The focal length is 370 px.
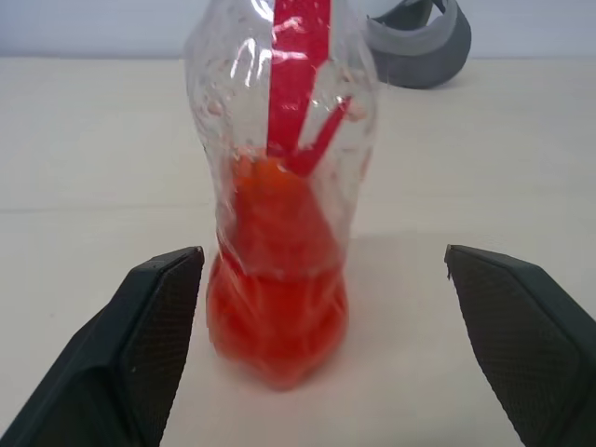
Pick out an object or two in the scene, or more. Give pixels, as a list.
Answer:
- bottle (278,187)

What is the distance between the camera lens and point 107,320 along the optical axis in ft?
0.208

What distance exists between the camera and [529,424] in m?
0.069

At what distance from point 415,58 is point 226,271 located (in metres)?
0.406

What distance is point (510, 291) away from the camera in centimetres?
7.4

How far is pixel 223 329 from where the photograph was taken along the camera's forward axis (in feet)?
0.434

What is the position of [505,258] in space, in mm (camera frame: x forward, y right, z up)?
(83, 48, -8)

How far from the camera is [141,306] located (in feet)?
0.216

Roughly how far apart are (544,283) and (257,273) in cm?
8.3

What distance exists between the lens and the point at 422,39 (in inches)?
16.79

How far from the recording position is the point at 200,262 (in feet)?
0.336

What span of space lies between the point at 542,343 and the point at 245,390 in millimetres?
111

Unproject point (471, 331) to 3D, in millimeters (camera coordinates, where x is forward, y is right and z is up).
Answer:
(91, 43, -26)

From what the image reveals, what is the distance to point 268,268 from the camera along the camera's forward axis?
0.124 meters

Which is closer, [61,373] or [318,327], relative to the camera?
[61,373]

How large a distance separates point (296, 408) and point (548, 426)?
3.75 inches
